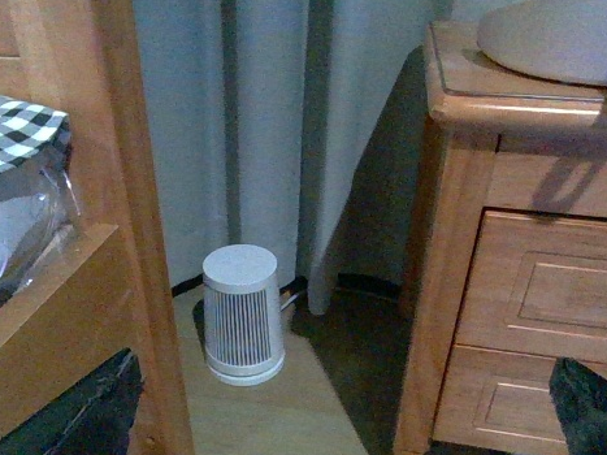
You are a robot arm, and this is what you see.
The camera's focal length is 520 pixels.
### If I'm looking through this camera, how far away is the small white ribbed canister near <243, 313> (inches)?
30.5 inches.

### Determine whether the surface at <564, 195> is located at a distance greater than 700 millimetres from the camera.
No.

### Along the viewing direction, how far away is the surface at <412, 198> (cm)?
85.0 centimetres.

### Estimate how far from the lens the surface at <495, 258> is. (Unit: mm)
447 millimetres.

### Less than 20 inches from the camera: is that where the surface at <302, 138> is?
No.

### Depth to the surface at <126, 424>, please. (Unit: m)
0.092 metres.

